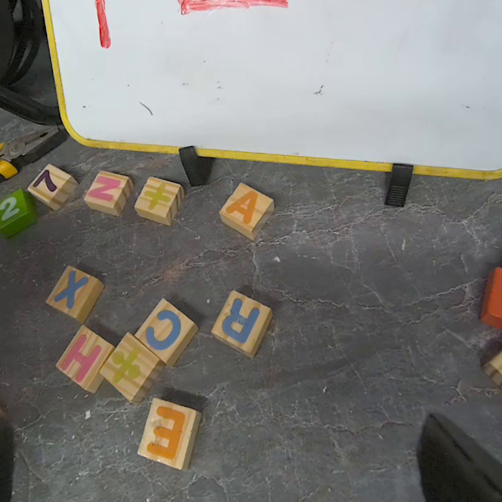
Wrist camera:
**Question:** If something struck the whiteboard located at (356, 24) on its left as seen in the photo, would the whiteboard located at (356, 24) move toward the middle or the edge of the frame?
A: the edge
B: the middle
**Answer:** A: the edge

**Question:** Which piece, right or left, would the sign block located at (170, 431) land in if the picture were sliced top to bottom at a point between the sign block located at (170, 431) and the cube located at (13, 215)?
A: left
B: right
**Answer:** B: right

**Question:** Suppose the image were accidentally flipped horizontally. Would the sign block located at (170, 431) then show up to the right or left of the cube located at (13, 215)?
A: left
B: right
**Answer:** A: left

